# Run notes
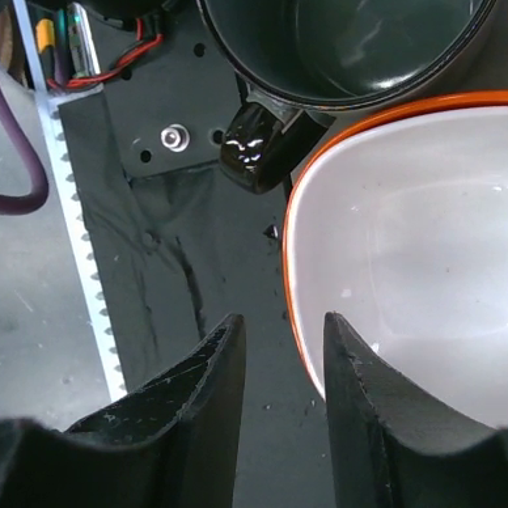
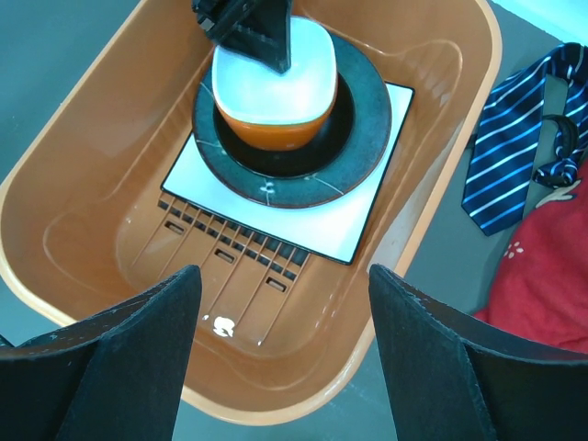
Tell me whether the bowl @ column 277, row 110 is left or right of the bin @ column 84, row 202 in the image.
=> right
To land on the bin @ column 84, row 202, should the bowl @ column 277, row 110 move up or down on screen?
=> down
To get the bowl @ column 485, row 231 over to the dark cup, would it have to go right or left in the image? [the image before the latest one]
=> left
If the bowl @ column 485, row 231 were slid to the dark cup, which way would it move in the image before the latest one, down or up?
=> up
